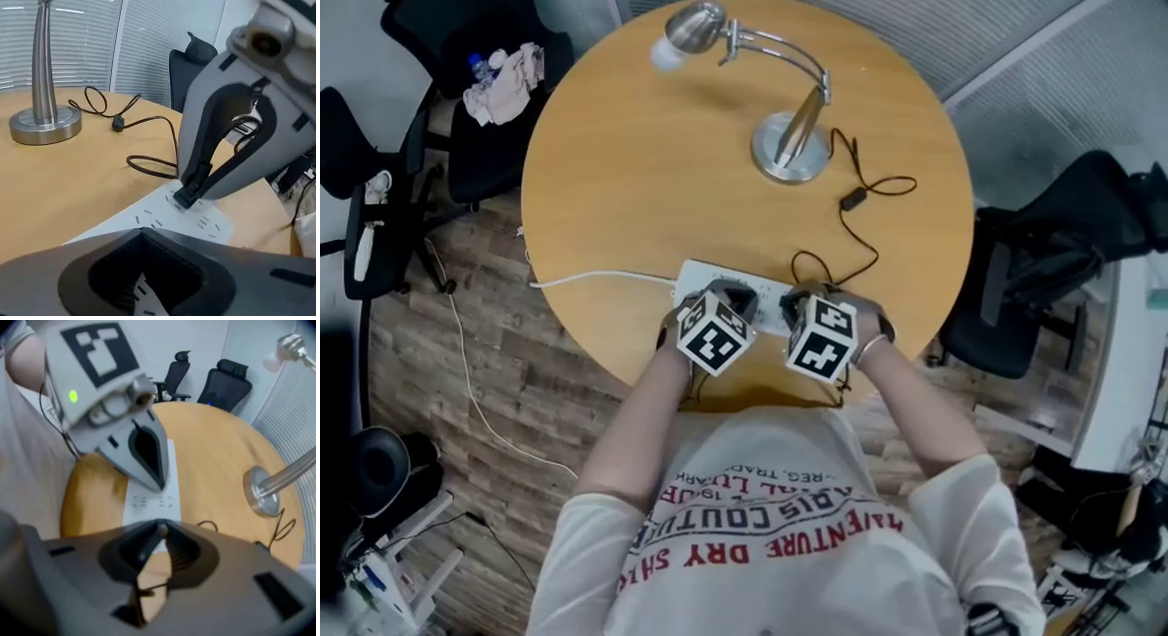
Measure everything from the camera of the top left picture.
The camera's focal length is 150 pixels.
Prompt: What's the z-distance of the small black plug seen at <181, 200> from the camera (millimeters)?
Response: 131 mm

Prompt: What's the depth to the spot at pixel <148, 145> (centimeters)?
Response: 28.8 cm

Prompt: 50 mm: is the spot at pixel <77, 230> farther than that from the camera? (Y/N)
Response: Y

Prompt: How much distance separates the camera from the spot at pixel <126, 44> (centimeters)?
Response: 69.6 cm

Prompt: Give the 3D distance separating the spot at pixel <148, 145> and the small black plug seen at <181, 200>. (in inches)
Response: 6.9 in

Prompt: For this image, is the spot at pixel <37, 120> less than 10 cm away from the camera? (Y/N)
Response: N

